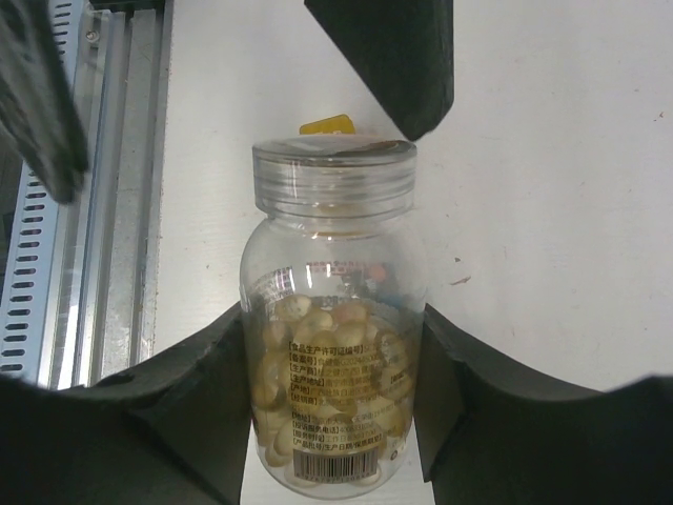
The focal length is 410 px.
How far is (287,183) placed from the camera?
3.44 inches

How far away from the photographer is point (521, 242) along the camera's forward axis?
0.307 metres

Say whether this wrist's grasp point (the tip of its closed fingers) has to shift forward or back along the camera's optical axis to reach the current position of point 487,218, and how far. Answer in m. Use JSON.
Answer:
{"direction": "forward", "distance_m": 0.164}

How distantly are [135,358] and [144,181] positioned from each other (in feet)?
0.478

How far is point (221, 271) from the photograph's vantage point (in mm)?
315

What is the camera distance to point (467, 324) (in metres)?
0.295

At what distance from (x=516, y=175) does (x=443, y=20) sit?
0.243 metres

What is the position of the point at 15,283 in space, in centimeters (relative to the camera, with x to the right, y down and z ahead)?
(-26.1, 2.3, 32.8)

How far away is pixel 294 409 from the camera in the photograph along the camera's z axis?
0.339 ft

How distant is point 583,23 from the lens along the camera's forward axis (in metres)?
0.351

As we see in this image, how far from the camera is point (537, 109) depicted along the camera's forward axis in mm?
333

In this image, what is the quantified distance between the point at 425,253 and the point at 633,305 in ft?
0.499

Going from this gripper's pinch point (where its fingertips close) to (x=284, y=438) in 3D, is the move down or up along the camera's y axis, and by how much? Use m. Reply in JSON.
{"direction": "down", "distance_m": 0.031}

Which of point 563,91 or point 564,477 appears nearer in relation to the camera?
point 564,477

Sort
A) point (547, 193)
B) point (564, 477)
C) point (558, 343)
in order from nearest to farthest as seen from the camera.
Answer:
point (564, 477) < point (558, 343) < point (547, 193)

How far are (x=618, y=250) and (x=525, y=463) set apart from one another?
0.304 m

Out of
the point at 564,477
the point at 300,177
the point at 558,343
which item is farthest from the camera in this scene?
the point at 558,343

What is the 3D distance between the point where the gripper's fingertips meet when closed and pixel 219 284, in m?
0.187

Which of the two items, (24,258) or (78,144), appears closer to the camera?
(78,144)

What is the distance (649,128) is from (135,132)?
1.407 ft

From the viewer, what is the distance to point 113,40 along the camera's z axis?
1.257 feet

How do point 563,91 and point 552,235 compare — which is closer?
point 552,235

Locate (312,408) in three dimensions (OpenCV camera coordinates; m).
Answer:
(-0.006, 0.038, 0.102)

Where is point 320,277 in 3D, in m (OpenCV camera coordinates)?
(-0.004, 0.005, 0.091)

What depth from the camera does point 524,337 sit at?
29.0 cm

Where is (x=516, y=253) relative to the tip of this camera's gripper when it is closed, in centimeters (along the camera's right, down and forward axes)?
(13.5, -1.9, 15.6)

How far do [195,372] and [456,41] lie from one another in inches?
14.52
